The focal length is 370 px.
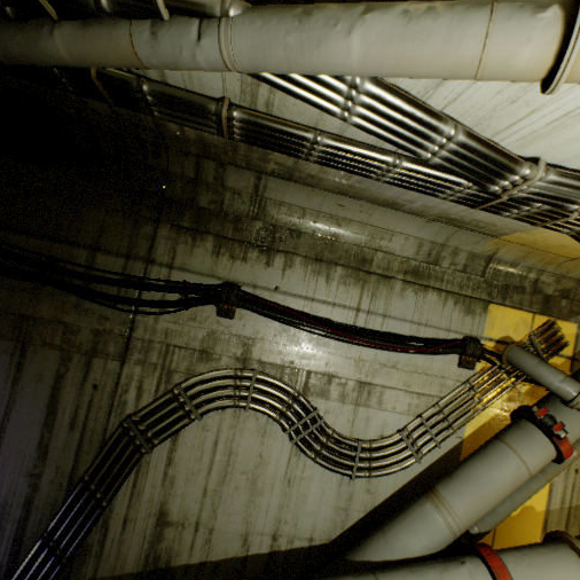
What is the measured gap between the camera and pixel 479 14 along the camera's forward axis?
1220mm

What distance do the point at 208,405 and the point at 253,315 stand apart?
43.0 inches

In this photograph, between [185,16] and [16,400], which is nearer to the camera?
[185,16]

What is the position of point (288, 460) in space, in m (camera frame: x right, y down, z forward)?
(-0.02, 1.94, 4.25)

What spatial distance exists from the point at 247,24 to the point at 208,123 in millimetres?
1255

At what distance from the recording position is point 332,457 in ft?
13.9

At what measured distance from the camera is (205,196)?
4.10 m

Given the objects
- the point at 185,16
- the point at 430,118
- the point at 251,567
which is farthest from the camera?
the point at 251,567

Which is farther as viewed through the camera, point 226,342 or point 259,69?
point 226,342

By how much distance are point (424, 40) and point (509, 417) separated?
479 centimetres

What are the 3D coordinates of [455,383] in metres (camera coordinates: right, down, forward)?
(2.06, 1.16, 4.55)

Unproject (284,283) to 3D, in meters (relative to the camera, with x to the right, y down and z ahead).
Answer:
(-0.06, -0.08, 4.25)

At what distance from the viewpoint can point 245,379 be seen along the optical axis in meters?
4.13

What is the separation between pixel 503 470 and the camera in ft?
12.6

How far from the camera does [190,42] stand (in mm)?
1587

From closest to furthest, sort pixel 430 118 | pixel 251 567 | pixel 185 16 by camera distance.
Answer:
pixel 185 16
pixel 430 118
pixel 251 567

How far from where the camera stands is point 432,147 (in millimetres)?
2210

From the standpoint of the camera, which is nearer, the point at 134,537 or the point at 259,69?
the point at 259,69

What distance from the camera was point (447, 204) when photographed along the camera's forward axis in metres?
3.49

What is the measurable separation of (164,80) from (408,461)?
453 cm

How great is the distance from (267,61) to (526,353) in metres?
4.25

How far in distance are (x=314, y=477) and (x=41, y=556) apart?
2883 mm

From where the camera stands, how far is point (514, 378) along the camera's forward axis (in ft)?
15.1
